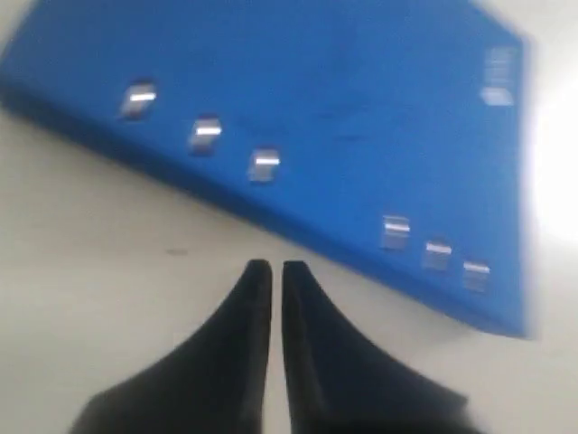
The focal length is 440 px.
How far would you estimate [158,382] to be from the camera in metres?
0.060

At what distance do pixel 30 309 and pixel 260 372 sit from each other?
81 millimetres

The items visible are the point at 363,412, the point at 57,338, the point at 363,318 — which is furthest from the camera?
the point at 363,318

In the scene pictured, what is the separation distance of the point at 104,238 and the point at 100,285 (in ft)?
0.044

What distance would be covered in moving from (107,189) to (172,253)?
27 millimetres

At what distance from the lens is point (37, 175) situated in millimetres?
126

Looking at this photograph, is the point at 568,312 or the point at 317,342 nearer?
the point at 317,342

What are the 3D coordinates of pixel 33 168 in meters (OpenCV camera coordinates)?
(-0.071, -0.008, 0.126)

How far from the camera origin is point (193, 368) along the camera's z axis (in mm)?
66

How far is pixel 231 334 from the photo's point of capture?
7.8 cm

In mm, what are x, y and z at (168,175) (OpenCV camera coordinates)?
(-37, -7, 138)

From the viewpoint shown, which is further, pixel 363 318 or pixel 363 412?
pixel 363 318

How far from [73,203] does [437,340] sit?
5.52 inches

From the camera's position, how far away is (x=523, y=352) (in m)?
0.190

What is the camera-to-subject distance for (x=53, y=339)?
12.0 centimetres

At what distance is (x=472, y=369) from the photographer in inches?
7.12

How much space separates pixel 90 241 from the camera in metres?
0.128

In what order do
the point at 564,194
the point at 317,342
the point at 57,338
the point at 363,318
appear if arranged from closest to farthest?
1. the point at 317,342
2. the point at 57,338
3. the point at 363,318
4. the point at 564,194

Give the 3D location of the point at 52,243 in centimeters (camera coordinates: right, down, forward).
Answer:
(-6.5, 1.3, 12.5)

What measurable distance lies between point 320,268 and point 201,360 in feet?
0.309

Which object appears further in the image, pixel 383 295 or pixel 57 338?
pixel 383 295

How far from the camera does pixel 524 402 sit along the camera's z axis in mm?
188
